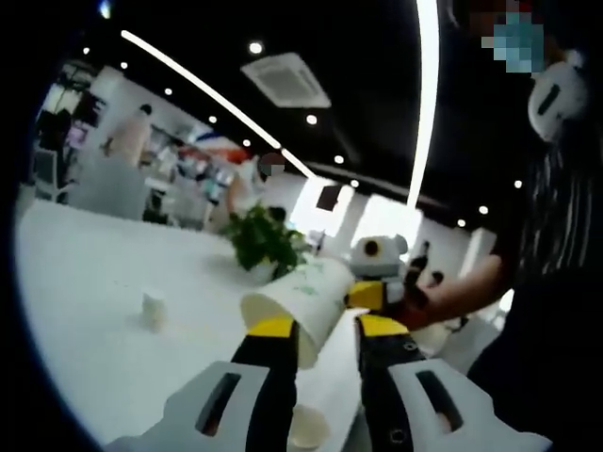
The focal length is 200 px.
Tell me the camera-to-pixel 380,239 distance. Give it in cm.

approximately 28.8 cm

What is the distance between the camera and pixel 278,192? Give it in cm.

approximately 612.8 cm

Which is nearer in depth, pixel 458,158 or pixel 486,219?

pixel 458,158

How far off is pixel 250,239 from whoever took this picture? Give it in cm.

approximately 75.4 cm

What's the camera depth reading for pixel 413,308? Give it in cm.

approximately 27.6 cm

